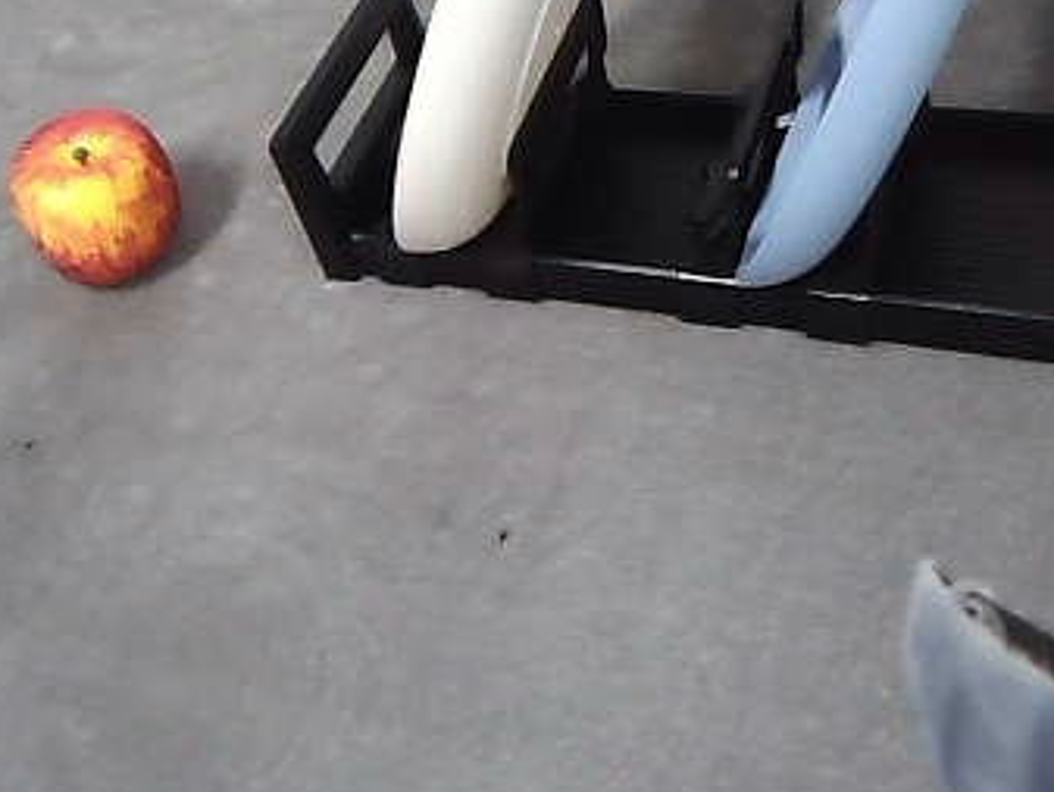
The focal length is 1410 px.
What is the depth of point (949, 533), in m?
0.463
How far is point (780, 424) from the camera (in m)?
0.506
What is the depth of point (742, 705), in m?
0.443
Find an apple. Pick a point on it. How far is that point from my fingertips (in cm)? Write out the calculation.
Where the fingertips would meet: pixel (455, 603), depth ≈ 13.4 cm
Apple: pixel (95, 192), depth ≈ 59.5 cm
Ahead = object depth - fingertip depth = 59.5 - 13.4 = 46.1 cm
Right of the fingertips ≈ -15.2 cm
Down from the fingertips ≈ -8.4 cm
Distance = sqrt(ahead^2 + right^2 + down^2) = sqrt(46.1^2 + (-15.2)^2 + (-8.4)^2) = 49.3 cm
